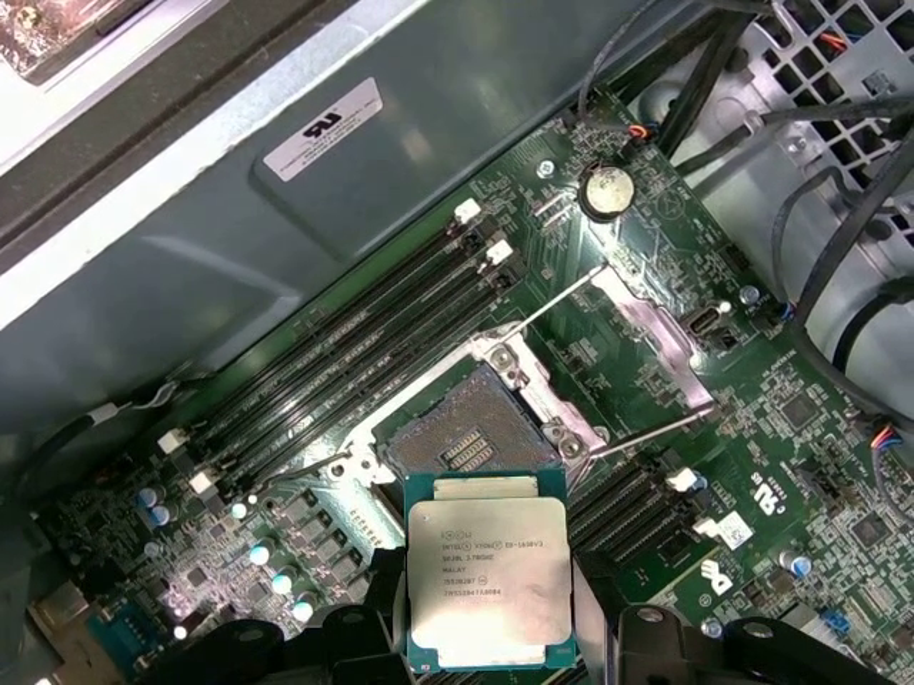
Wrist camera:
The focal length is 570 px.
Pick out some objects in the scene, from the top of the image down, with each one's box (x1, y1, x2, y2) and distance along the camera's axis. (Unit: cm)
black cable: [656, 13, 754, 157]; 24.7 cm
black cable: [676, 96, 914, 176]; 20.2 cm
green motherboard: [39, 118, 914, 682]; 23.6 cm
cylindrical capacitor: [578, 164, 636, 223]; 23.3 cm
black RAM slot: [204, 254, 478, 452]; 23.7 cm
black cable: [833, 275, 914, 372]; 24.3 cm
black RAM slot: [568, 460, 640, 519]; 23.2 cm
black RAM slot: [570, 474, 654, 548]; 23.1 cm
cylindrical capacitor: [137, 487, 164, 508]; 22.8 cm
black RAM slot: [577, 492, 667, 551]; 23.1 cm
metal CPU socket: [407, 497, 573, 668]; 14.7 cm
cylindrical capacitor: [150, 504, 173, 527]; 23.1 cm
cylindrical capacitor: [248, 538, 276, 567]; 22.9 cm
cylindrical capacitor: [778, 549, 813, 579]; 23.5 cm
cylindrical capacitor: [271, 567, 298, 595]; 22.8 cm
cylindrical capacitor: [293, 592, 317, 624]; 22.8 cm
cylindrical capacitor: [173, 609, 209, 639]; 23.3 cm

